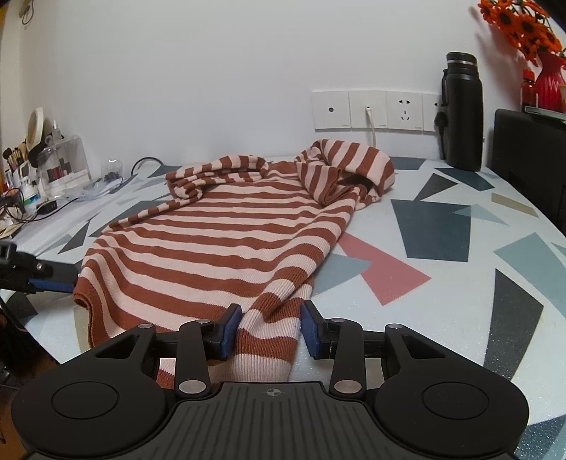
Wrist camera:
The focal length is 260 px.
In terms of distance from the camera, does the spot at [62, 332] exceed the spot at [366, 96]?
Nope.

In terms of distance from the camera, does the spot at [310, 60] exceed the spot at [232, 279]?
Yep.

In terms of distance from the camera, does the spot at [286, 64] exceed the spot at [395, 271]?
Yep.

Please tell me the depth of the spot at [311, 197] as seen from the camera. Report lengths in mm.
Roughly 343 millimetres from the viewpoint.

